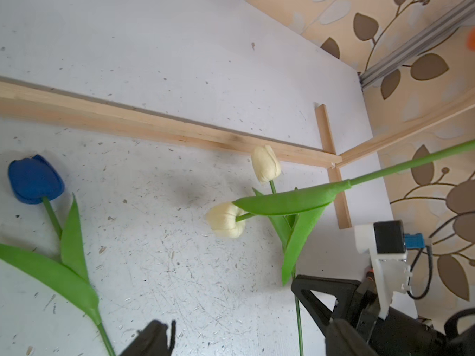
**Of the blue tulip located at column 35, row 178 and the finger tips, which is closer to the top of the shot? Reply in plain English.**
The blue tulip located at column 35, row 178 is nearer the top of the shot than the finger tips.

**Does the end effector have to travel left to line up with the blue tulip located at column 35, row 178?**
yes

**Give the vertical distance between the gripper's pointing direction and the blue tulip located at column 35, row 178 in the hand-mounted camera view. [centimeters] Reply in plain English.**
Go 0.8cm up.

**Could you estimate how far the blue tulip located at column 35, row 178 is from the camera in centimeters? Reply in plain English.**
The depth is 21.3cm.

